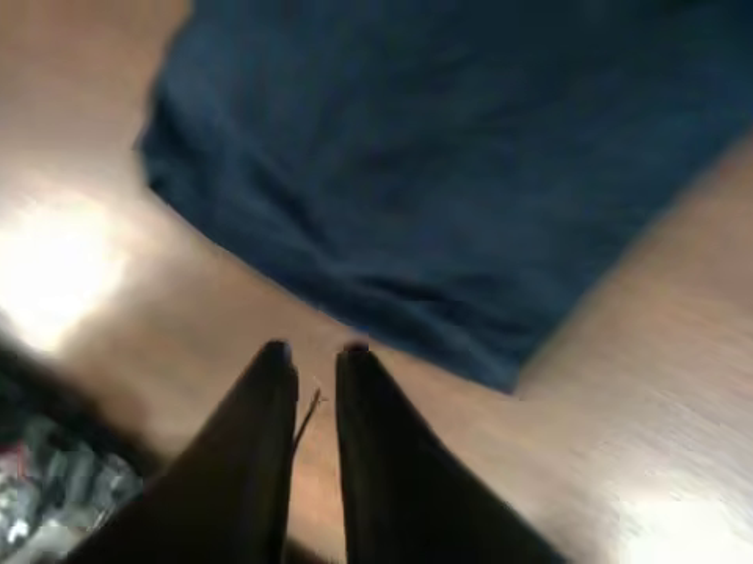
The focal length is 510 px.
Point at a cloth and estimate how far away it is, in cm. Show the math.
Position in the image: (429, 151)
Endpoints: (159, 195), (675, 195)
Span in the image = 675 - 159 = 516 px
Actual span ≈ 28.3 cm
Depth = focal length · actual span / span in the image = 510 · 28.3 / 516 = 28.0 cm
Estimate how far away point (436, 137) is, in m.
0.261
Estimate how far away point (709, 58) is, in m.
0.225
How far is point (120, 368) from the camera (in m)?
0.373
